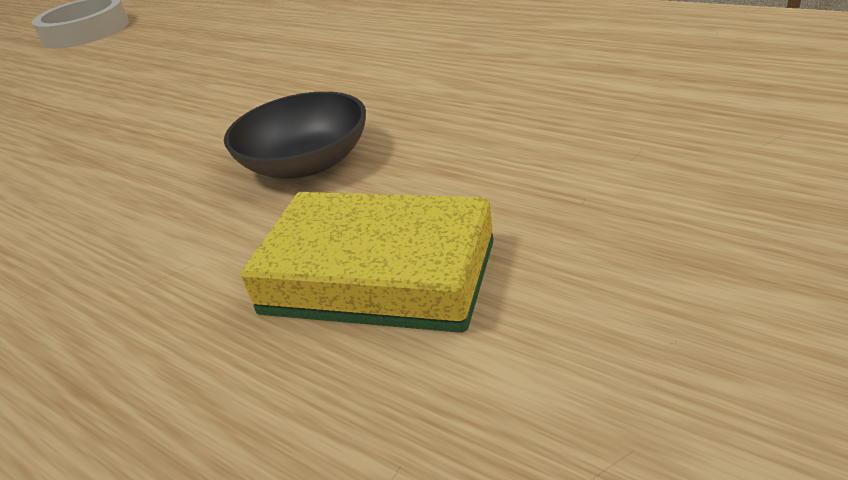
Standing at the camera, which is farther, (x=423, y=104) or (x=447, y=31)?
(x=447, y=31)

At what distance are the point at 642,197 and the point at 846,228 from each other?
3.64 inches

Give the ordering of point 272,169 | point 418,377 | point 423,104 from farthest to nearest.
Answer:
point 423,104 → point 272,169 → point 418,377

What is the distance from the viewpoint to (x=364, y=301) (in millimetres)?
293

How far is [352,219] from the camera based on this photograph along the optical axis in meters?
0.32

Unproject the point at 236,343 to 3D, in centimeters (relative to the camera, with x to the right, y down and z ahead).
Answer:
(-8.6, 4.7, 30.6)

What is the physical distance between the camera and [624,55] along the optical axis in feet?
1.62

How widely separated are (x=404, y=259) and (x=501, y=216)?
82 millimetres

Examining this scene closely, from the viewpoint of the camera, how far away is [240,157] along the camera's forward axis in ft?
1.29

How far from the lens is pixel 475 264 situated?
299 mm

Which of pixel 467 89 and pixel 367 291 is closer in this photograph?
pixel 367 291

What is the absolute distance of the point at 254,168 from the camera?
0.40 metres

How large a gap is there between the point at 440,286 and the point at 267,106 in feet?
0.76

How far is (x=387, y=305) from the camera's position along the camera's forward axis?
291 millimetres

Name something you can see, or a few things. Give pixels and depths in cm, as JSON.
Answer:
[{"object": "sponge", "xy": [374, 260], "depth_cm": 29.6}]

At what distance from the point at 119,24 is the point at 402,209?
0.56 meters

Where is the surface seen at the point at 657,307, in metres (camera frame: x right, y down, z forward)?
(0.100, 0.029, 0.286)

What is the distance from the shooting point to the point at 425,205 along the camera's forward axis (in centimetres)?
32.5
